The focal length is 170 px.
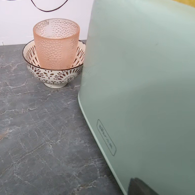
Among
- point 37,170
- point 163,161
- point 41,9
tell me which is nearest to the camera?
point 163,161

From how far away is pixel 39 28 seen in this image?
25.4cm

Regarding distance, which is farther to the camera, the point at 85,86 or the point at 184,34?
the point at 85,86

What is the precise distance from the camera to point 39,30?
0.833 feet

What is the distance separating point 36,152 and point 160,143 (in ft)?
0.468

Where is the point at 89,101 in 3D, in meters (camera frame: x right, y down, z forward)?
(-0.012, 0.004, 0.220)

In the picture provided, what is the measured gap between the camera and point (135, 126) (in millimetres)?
151

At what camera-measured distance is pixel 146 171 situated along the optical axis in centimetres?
14.9

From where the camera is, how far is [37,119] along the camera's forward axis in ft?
0.789

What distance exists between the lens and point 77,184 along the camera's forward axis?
0.191 meters

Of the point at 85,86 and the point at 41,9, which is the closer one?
the point at 85,86

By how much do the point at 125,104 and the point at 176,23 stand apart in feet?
0.220

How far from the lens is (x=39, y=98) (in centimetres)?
27.3

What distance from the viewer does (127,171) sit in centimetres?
17.1

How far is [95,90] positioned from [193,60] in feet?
0.358

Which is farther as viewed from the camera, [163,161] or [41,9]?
[41,9]

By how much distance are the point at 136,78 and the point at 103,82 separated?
1.91 inches

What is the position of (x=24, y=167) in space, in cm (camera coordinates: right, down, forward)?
(-8.6, 7.8, 18.7)

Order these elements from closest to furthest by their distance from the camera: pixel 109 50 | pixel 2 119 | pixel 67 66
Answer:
pixel 109 50, pixel 2 119, pixel 67 66

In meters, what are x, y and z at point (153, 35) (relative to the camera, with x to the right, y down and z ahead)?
(0.033, -0.037, 0.122)

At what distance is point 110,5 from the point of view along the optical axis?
0.154 meters

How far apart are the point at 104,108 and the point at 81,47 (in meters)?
0.148

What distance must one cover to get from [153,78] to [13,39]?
41.3 cm
